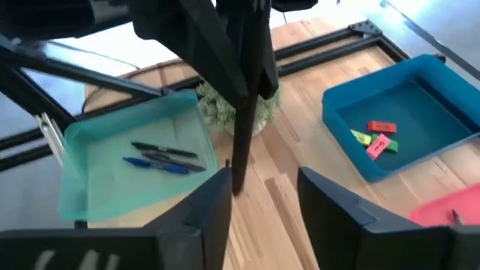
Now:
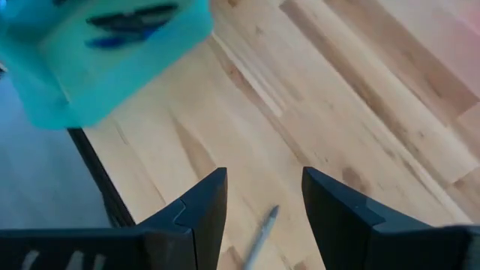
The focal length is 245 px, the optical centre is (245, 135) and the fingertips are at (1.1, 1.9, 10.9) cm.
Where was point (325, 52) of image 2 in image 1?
[286, 225]
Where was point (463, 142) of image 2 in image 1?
out of view
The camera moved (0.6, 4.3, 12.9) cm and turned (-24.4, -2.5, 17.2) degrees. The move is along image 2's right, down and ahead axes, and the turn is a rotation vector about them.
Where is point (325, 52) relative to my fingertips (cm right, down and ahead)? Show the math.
Same point in image 1: (286, 225)
Lens distortion: small
Corrected for the turn = (286, 225) rotated by (24.4, 2.5, -17.2) degrees = (303, 102)
Shift in y = 102 - 52 = 50 px
Pixels from centre = 102 - 135 = -33 px
Depth = (focal length * move down - pixels from centre * move ahead) / shift = (245 * 4.3 - (-33) * 12.9) / 50 = (1053.5 - (-425.7)) / 50 = 1479.2 / 50 = 29.6 cm
Right of the camera ≈ 9.7 cm
Down from the camera ≈ -10.2 cm
Offset = (right, down, depth) - fingertips = (9.7, -10.2, 29.6) - (1.1, 1.9, 10.9) = (8.6, -12.1, 18.7) cm
Between the fingers? no
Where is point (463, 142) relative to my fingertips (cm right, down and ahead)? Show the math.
Same point in image 1: out of view, so can't triangulate
Estimated depth ≈ 25.0 cm
Right of the camera ≈ 22.6 cm
Down from the camera ≈ 0.8 cm
Offset = (right, down, depth) - fingertips = (22.6, 0.8, 25.0) - (1.1, 1.9, 10.9) = (21.5, -1.1, 14.1) cm
Between the fingers? no
